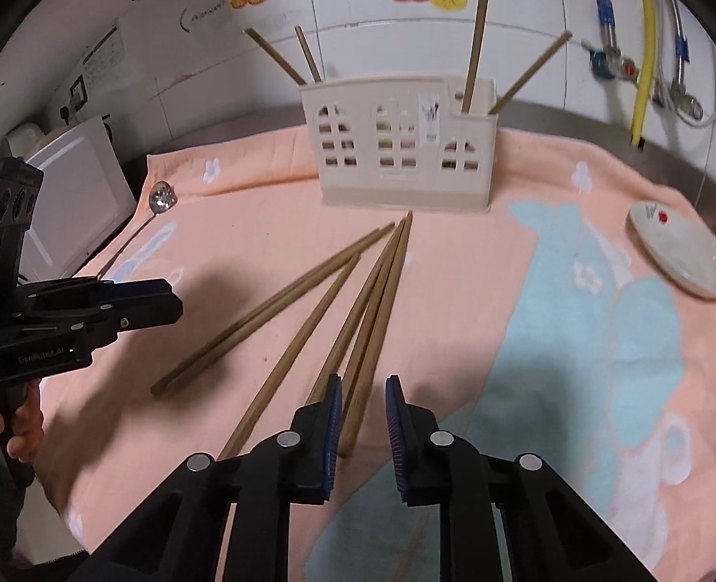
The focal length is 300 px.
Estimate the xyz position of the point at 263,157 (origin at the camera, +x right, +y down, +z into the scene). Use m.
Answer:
(-0.138, -0.198, 0.386)

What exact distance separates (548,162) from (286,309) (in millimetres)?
361

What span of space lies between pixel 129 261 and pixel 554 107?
62.7 cm

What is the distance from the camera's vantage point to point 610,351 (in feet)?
0.484

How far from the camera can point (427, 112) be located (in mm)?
226

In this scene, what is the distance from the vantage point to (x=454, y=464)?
64mm

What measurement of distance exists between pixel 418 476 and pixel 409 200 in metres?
0.275

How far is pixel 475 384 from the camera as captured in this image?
153 mm

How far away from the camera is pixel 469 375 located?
0.159 m

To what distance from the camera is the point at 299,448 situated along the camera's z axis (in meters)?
0.072

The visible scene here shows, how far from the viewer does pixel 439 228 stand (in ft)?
0.896

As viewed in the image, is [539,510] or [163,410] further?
[163,410]

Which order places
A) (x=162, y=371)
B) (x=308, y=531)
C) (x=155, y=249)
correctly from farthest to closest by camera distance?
(x=155, y=249)
(x=162, y=371)
(x=308, y=531)

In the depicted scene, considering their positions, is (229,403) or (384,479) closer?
(384,479)

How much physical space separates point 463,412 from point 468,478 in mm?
91

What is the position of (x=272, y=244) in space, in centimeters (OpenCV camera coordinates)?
(-8.5, -4.7, 28.5)

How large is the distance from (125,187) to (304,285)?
513mm

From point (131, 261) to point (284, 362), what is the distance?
33.0 centimetres

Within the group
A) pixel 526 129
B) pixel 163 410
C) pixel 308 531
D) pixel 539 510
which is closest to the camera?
pixel 539 510

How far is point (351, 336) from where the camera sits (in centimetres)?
19.1

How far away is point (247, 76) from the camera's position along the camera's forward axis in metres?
0.340

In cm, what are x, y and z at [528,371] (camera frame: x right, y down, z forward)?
(10.3, 4.7, 15.3)
